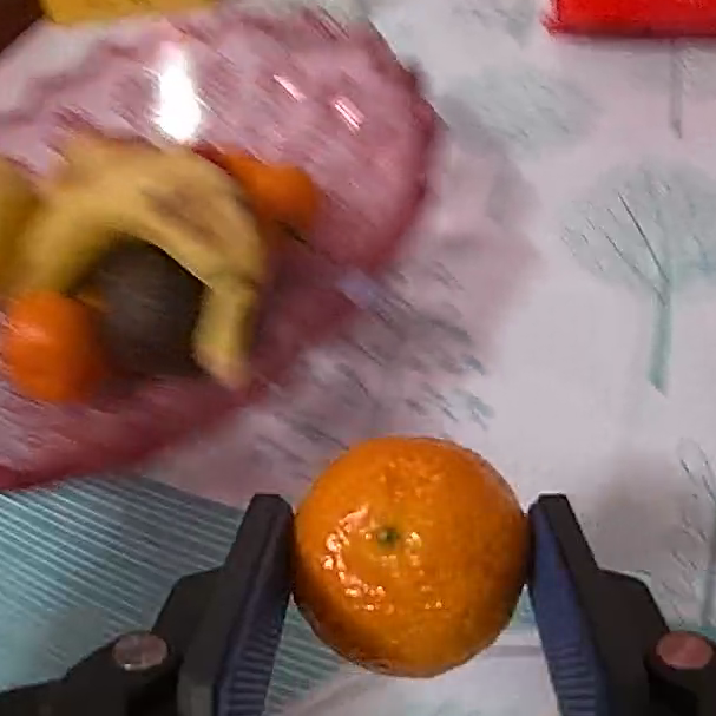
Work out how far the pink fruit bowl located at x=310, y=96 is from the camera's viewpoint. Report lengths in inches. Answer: I'd say 13.4 in.
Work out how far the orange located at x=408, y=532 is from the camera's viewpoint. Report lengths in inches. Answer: I'd say 4.0 in.
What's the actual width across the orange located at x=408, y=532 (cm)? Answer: Roughly 3.6 cm.
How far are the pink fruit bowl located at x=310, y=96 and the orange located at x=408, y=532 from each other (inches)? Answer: Best guess: 11.1 in.
